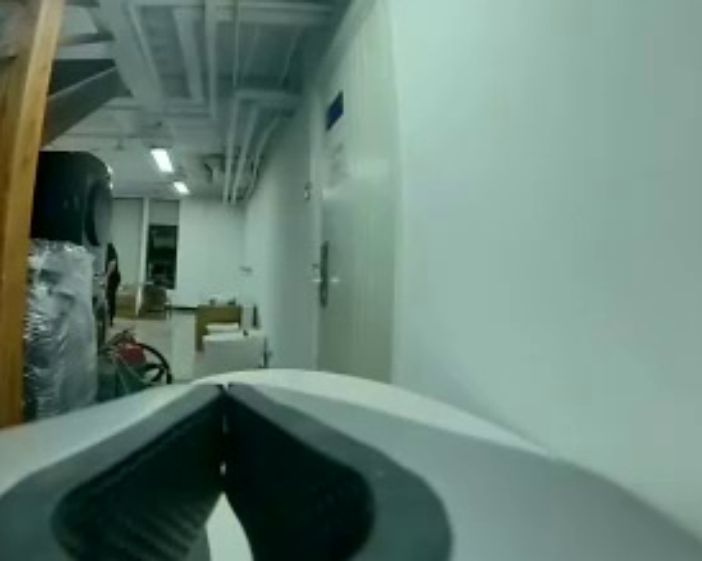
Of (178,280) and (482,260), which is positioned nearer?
(482,260)

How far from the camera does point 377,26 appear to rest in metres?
1.16

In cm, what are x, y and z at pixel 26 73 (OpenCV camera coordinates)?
(-90.2, -57.7, 73.7)

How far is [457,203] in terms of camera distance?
2.842 ft

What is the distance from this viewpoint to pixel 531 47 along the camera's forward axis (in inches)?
23.26

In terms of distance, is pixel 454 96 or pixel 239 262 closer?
pixel 454 96

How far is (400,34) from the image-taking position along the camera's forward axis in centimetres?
101.3

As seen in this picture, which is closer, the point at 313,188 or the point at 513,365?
the point at 513,365

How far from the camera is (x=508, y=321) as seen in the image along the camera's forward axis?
2.377 ft

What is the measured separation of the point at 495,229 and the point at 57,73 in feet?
9.76

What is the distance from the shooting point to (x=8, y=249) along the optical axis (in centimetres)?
79.0

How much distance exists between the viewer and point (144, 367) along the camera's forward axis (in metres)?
2.13

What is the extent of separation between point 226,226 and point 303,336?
8.358ft

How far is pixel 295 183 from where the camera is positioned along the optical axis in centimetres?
256.0

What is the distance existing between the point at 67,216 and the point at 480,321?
2.16 metres

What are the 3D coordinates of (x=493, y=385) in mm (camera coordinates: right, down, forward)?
(269, 198, 765)

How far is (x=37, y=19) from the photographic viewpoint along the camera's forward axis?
72.5cm

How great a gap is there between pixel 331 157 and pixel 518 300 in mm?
1288

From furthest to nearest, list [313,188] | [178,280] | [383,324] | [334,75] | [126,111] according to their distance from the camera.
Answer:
[178,280] → [126,111] → [313,188] → [334,75] → [383,324]

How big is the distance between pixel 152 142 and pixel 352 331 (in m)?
2.71

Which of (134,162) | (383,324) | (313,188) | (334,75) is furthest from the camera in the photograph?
(134,162)

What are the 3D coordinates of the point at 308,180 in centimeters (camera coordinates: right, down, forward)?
(-22.9, -57.1, 219.7)

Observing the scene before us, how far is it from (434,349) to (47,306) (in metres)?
1.32
